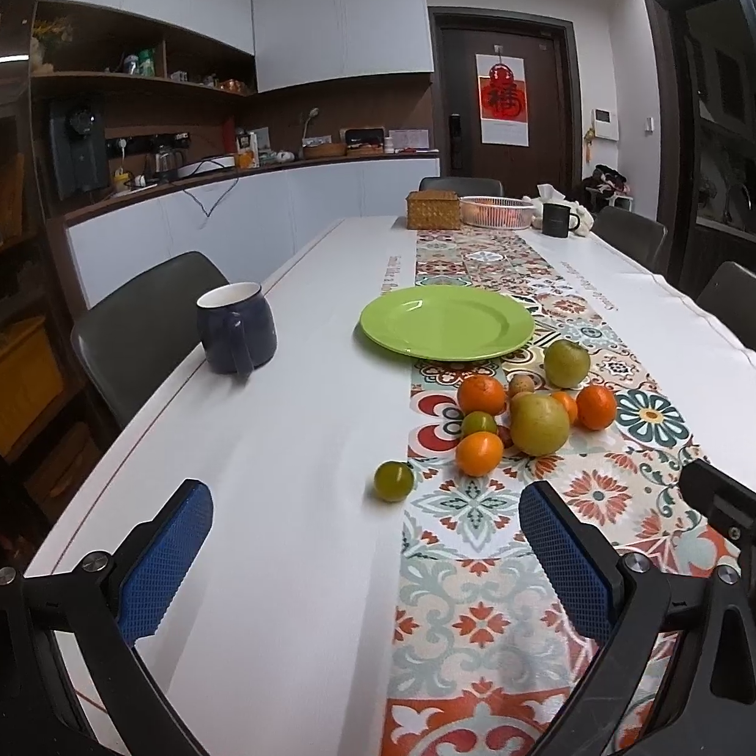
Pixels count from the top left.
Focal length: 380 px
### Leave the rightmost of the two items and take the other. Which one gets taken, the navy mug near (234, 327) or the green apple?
The navy mug.

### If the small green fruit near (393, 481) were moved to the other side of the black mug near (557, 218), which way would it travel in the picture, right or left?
Right.

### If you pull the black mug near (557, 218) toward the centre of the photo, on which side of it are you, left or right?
Left.

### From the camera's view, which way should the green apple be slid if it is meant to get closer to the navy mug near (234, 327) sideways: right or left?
Left.

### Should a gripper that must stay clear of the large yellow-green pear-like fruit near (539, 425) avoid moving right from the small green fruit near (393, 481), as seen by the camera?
Yes.

